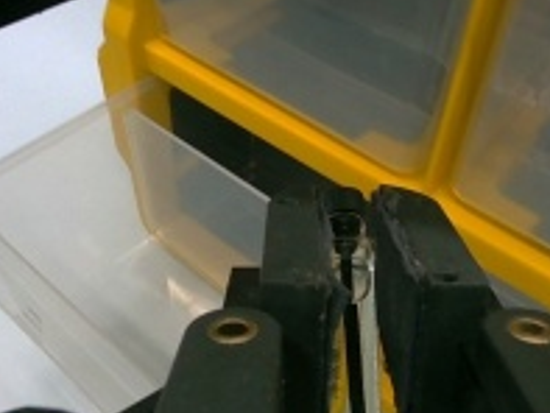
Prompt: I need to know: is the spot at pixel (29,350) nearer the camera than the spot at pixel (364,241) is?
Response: No.

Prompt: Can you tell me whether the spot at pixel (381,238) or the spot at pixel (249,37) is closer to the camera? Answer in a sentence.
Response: It's the spot at pixel (381,238).

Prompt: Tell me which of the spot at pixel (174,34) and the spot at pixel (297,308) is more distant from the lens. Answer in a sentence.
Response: The spot at pixel (174,34) is farther.

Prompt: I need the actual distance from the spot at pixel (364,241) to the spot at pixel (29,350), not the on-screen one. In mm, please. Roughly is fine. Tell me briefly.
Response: Straight line: 224mm.

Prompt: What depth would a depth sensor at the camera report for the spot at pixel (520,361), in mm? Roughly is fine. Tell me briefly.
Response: 63mm.

